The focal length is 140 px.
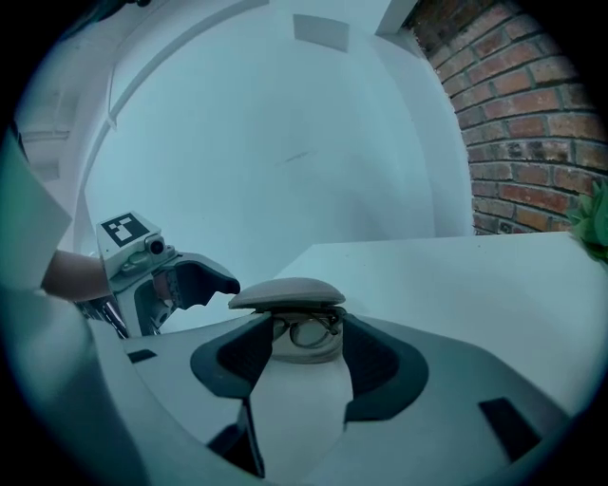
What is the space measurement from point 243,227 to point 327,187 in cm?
37.1

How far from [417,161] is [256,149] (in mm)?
556

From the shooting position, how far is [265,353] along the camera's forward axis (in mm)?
90

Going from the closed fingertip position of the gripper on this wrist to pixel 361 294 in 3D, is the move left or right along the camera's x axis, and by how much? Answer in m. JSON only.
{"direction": "right", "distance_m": 0.096}

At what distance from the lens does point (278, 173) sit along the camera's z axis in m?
0.495

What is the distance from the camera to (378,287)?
213 mm

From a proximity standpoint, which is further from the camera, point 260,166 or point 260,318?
point 260,166

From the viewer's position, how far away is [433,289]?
0.157 meters

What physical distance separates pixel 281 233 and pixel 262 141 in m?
0.364

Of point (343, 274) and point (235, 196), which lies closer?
point (343, 274)

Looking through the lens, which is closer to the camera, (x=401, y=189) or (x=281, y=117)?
(x=281, y=117)

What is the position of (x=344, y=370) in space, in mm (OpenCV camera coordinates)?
(41, 139, 120)

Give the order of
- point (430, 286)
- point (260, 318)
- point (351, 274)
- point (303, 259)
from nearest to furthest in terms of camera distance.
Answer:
1. point (260, 318)
2. point (430, 286)
3. point (351, 274)
4. point (303, 259)

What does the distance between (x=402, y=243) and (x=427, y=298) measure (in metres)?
0.168

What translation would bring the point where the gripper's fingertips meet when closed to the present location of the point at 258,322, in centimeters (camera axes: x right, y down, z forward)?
(-2.6, 0.4, -1.6)

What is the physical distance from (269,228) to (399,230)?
54.4cm

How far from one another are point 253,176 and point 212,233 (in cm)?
32.1

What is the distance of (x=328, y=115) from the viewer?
0.417 m

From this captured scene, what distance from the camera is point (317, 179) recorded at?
0.498 meters

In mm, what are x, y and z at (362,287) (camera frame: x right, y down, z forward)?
(96, 77, 228)

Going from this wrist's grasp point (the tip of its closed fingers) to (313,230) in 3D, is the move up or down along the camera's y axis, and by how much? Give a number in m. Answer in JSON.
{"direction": "up", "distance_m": 0.099}

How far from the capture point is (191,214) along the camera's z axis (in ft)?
1.825

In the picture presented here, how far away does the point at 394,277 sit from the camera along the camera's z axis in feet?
0.702

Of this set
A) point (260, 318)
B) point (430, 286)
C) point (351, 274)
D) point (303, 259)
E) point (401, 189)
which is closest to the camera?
point (260, 318)

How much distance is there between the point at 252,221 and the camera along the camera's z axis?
55.8 cm

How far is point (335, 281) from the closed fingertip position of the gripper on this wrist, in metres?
0.179

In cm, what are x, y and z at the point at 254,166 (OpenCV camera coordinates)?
(-19.5, -28.5, 48.8)
